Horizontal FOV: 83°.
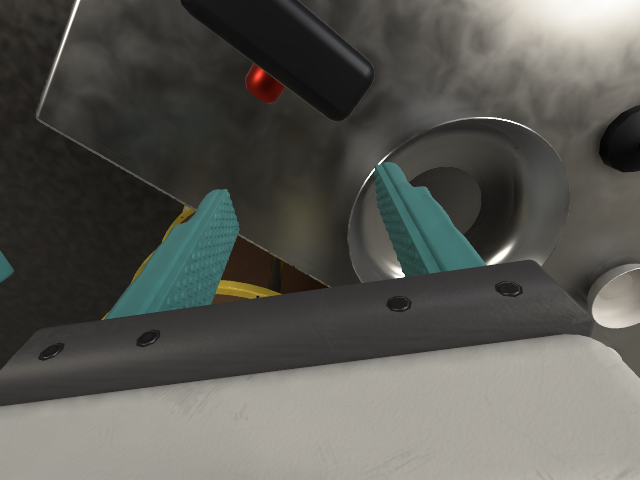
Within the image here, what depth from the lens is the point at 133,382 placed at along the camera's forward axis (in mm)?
63

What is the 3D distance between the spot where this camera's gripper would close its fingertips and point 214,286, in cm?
6.6

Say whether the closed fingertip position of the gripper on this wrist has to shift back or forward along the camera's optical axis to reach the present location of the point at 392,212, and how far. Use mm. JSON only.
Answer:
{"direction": "back", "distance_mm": 46}

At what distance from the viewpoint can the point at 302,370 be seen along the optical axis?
2.32 inches

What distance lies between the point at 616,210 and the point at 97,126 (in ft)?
2.773

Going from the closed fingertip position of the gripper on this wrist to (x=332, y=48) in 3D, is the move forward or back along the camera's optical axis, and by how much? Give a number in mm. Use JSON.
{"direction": "forward", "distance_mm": 59}

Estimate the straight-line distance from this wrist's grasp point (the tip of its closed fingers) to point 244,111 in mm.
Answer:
383

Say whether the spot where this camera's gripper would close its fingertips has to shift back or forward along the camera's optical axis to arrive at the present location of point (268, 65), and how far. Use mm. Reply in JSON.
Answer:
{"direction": "forward", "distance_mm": 64}

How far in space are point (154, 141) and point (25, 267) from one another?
5.164ft

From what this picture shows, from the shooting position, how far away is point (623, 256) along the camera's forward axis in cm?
66.3

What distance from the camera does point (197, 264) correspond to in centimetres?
13.0

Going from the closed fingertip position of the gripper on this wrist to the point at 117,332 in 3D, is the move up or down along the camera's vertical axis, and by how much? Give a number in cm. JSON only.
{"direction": "down", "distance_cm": 4.1}

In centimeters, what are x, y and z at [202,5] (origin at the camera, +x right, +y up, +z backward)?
(-7.5, 15.0, -22.9)

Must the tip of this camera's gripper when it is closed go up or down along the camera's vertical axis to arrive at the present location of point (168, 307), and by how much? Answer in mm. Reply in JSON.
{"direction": "down", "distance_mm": 41}

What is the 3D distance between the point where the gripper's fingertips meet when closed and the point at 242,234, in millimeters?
443

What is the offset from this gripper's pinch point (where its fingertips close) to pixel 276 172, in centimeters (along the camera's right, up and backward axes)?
(-6.0, 8.4, -37.6)

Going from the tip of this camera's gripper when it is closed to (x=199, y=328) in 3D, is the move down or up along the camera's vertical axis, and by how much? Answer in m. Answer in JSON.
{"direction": "down", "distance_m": 0.039}

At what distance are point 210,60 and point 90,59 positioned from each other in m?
0.158

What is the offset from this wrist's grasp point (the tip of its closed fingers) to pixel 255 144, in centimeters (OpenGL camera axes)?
(-8.9, 12.2, -35.4)

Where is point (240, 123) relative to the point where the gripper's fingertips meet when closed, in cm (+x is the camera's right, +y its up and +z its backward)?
(-10.8, 14.9, -33.9)
